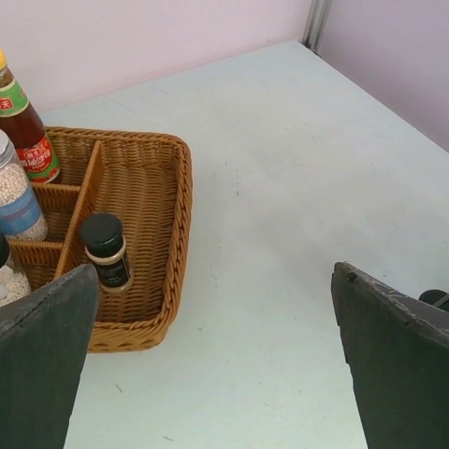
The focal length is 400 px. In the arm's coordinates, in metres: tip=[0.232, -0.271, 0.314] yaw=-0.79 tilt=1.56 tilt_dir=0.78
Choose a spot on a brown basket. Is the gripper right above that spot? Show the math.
Brown basket: pixel (133, 181)
Spot straight below the gripper: (188, 443)
Error right in the picture ≈ -0.095 m
Error up in the picture ≈ 0.329 m
Picture right, in the arm's axes = (cos(yaw), sin(yaw)) = (cos(-0.79), sin(-0.79)) = (0.704, -0.710)
Picture up, in the arm's axes = (-sin(yaw), cos(yaw)) = (0.710, 0.704)
Move = error right × picture right + error up × picture up = -0.095 × (0.704, -0.710) + 0.329 × (0.710, 0.704) = (0.167, 0.299) m
New position = tip + move = (0.232, -0.271) + (0.167, 0.299) = (0.399, 0.028) m
Length of the move = √(0.167² + 0.299²) = 0.342 m
Lined up (within 0.02 m)? 0.342 ≥ 0.02, so no
